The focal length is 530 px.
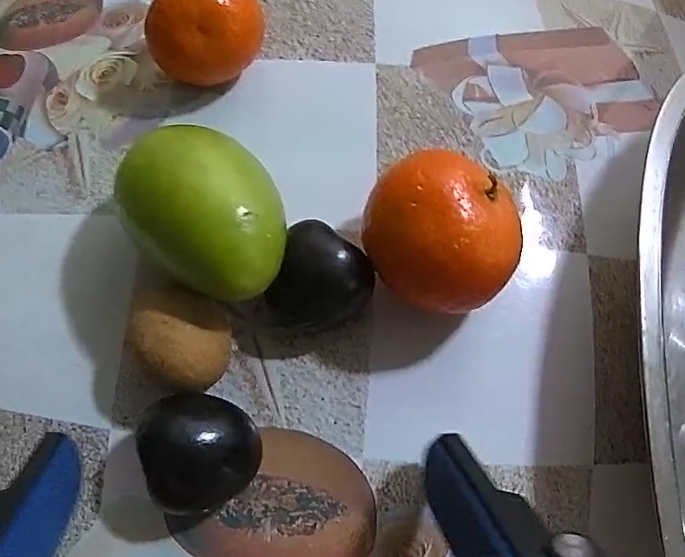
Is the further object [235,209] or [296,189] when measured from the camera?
[296,189]

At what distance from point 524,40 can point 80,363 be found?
186mm

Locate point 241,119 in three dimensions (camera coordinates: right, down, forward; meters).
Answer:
(-0.030, -0.050, 0.159)

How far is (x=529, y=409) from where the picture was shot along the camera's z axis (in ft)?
0.444

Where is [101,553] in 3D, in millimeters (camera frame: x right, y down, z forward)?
(-60, 72, 114)

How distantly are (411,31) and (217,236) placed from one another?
115 mm

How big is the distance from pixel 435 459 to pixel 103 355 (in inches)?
3.57

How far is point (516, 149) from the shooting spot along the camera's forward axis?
16.0 cm

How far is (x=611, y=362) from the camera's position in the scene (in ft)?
0.462

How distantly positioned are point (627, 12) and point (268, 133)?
0.171 meters

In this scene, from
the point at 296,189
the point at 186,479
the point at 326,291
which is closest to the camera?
the point at 186,479

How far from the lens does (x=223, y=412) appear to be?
4.45 inches

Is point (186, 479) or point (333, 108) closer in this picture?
point (186, 479)

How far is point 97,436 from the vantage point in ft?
0.410

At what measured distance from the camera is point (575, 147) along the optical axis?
163mm

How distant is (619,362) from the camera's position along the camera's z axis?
141 mm

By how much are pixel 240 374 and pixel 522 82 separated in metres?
0.134

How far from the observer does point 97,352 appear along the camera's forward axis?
0.435 ft

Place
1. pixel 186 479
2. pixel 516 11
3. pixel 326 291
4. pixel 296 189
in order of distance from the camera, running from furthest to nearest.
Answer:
1. pixel 516 11
2. pixel 296 189
3. pixel 326 291
4. pixel 186 479

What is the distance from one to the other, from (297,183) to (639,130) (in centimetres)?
12.8

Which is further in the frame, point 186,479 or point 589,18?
point 589,18

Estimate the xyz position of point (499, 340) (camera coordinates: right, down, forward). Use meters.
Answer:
(0.044, 0.017, 0.141)

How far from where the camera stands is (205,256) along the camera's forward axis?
0.349ft
